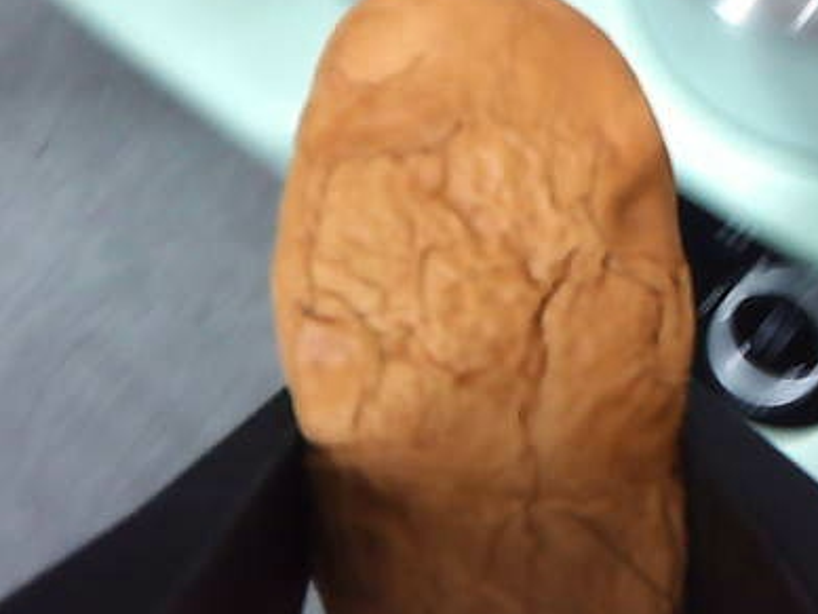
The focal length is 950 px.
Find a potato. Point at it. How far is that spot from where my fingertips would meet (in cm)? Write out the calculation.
Where the fingertips would meet: at (494, 400), depth ≈ 12.3 cm
Potato: at (481, 302), depth ≈ 9.9 cm
Ahead = object depth - fingertip depth = 9.9 - 12.3 = -2.4 cm
Right of the fingertips ≈ -0.2 cm
Down from the fingertips ≈ -1.6 cm
Total distance = √(ahead² + right² + down²) = √((-2.4)² + (-0.2)² + (-1.6)²) = 2.9 cm
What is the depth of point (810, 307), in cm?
25.8
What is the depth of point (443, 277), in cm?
10.0
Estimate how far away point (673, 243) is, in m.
0.11
